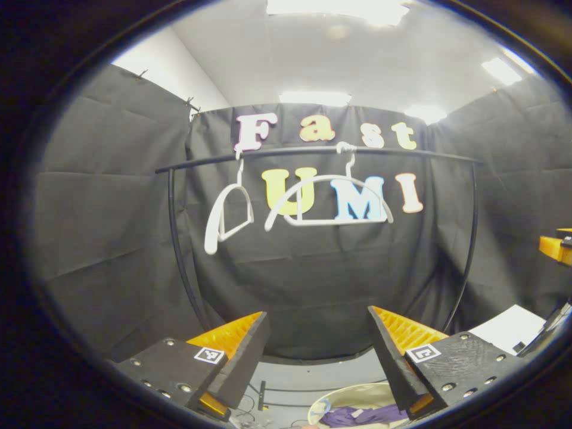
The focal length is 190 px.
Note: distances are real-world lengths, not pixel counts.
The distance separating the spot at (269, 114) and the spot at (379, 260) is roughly 4.5 feet.
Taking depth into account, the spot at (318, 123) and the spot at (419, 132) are 3.0 feet apart.
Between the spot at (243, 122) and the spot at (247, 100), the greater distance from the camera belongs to the spot at (247, 100).
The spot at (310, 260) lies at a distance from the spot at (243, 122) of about 3.8 feet.
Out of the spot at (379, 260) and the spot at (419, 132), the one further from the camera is the spot at (419, 132).
